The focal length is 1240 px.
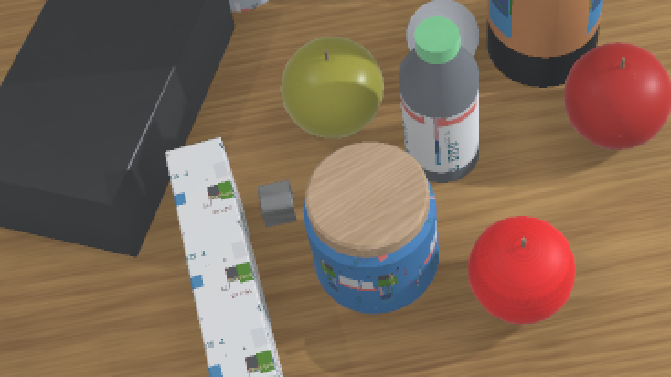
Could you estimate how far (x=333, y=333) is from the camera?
2.870 ft

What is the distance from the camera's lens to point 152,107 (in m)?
0.895

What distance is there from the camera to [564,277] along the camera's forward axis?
0.820 meters

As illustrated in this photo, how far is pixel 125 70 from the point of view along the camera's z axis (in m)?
0.914

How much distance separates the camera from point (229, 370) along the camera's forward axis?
768 mm

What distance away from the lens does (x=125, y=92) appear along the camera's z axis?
90.4cm

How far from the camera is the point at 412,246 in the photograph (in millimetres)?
814

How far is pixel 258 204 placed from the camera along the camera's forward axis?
934 mm
